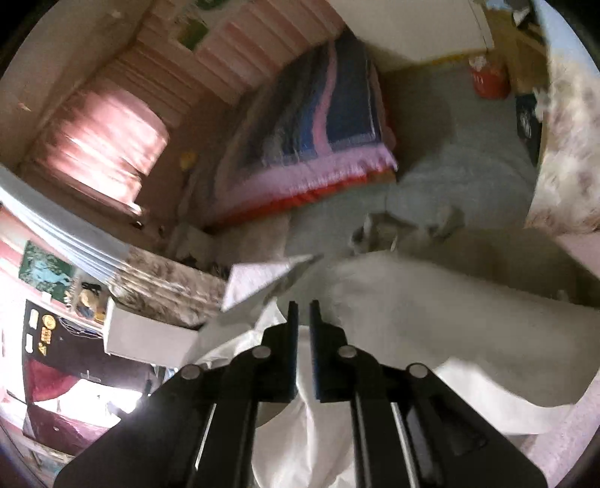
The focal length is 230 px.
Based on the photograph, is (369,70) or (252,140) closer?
(369,70)

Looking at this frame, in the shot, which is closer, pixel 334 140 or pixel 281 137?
pixel 334 140

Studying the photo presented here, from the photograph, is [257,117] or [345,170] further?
[257,117]

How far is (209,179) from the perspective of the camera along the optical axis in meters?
2.060

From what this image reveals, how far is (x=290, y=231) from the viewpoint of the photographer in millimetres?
1714

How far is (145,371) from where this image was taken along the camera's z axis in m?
2.026

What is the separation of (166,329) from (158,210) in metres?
1.378

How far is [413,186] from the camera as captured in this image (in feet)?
3.958

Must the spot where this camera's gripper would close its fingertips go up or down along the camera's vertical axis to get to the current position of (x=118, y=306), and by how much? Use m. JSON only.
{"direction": "down", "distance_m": 0.342}

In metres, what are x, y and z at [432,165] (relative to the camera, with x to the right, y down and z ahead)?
(0.794, -0.485, 1.164)

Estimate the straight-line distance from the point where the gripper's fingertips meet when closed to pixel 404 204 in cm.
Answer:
125.1

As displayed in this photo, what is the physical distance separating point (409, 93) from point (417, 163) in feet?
2.909

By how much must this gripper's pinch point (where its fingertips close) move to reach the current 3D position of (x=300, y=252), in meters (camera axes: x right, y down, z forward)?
(-0.001, 0.004, 1.420)

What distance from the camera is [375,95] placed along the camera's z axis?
103.3 cm

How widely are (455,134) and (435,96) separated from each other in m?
0.519

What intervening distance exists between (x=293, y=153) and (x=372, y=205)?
557 millimetres

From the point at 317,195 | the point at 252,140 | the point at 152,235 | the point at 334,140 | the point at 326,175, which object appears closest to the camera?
the point at 334,140

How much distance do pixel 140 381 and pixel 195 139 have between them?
3104 mm

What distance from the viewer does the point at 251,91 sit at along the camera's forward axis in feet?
8.705

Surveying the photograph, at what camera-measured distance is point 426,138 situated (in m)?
1.262

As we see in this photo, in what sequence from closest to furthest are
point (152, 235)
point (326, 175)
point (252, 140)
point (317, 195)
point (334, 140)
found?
point (334, 140) → point (326, 175) → point (317, 195) → point (252, 140) → point (152, 235)

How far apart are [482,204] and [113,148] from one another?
10.475ft

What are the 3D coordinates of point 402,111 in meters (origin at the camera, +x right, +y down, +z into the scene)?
(0.818, -1.082, 1.496)

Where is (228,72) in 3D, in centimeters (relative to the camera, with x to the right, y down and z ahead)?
(-96.5, -234.7, 236.2)

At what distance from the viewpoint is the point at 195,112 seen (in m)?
2.578

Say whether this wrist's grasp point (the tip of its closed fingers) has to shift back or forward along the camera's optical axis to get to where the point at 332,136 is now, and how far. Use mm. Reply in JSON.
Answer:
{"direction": "forward", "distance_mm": 916}

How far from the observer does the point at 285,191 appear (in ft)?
4.776
